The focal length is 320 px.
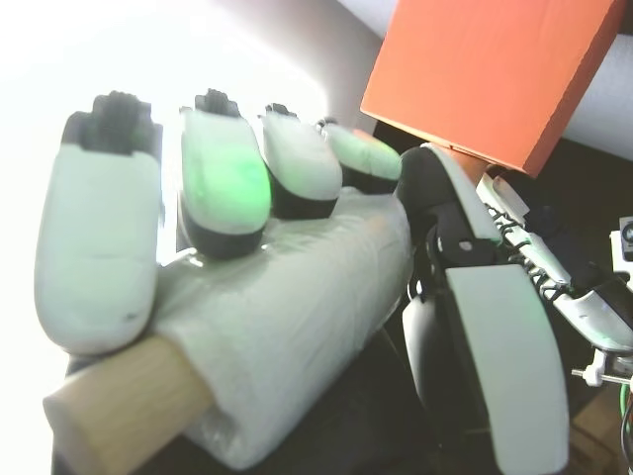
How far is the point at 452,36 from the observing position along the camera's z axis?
147mm

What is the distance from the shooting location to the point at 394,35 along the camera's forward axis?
0.165 metres

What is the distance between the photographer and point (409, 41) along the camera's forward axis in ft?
0.526

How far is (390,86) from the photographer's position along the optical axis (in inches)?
6.72

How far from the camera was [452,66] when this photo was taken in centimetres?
15.0

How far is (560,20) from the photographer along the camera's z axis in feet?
0.401

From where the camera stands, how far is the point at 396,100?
170mm

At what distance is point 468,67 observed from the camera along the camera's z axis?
0.145 metres
